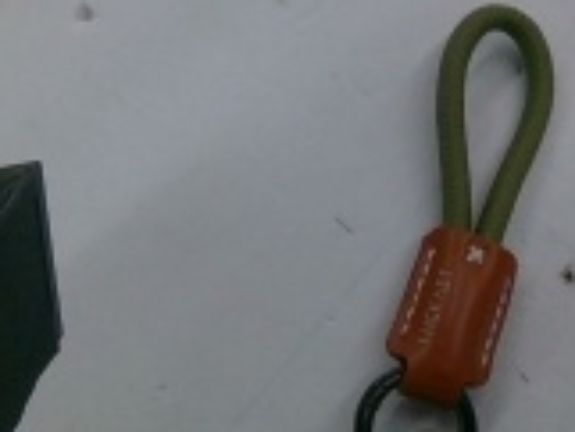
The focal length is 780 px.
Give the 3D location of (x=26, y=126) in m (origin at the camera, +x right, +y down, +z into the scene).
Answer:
(-0.073, -0.025, 0.222)

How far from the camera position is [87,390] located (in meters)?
0.20

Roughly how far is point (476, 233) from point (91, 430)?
0.339 feet

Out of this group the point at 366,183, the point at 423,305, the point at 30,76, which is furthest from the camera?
the point at 30,76

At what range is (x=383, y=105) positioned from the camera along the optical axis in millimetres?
209

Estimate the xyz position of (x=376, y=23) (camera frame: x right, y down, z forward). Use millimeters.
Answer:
(26, -55, 217)

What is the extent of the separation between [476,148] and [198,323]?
8.5 cm

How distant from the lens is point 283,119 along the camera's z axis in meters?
0.21

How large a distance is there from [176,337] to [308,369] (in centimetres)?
3.4

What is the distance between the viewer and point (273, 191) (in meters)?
0.21

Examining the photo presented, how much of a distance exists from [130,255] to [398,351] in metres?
0.07

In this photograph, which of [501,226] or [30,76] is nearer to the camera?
[501,226]

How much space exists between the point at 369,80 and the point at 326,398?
0.09 meters

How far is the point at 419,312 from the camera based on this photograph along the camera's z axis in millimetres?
178

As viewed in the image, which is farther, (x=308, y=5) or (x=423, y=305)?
(x=308, y=5)

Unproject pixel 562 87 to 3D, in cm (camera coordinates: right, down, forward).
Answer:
(7.5, -3.5, 20.4)

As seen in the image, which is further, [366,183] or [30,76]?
[30,76]

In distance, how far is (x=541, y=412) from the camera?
0.18 meters

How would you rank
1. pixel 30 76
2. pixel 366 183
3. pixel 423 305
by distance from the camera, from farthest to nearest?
1. pixel 30 76
2. pixel 366 183
3. pixel 423 305

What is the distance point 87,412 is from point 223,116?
0.272 feet

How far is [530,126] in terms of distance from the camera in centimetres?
19.5

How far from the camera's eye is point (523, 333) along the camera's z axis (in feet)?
0.61

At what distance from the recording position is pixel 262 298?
7.76 inches
